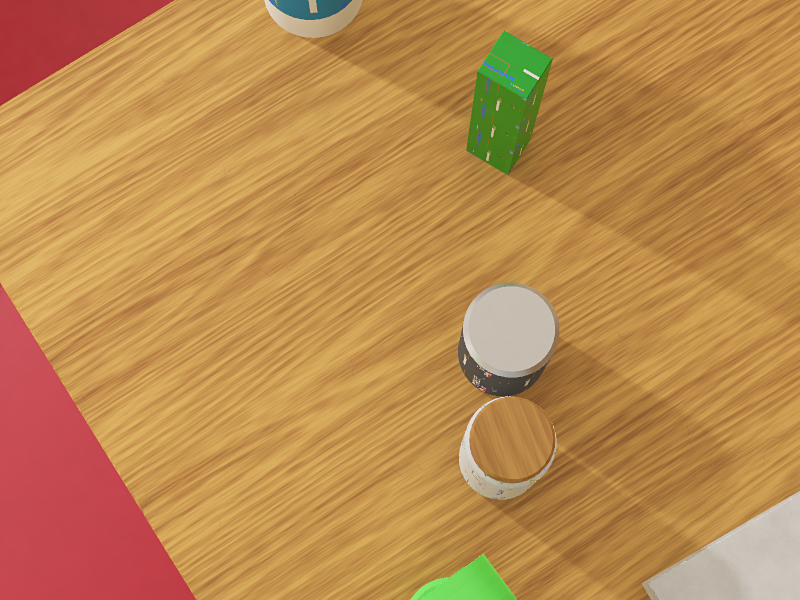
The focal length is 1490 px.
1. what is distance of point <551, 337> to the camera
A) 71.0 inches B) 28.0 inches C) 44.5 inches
C
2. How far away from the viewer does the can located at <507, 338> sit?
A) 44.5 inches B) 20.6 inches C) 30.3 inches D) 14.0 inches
A
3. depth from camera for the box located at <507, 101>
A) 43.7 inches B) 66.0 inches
A
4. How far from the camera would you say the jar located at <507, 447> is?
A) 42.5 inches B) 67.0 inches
A
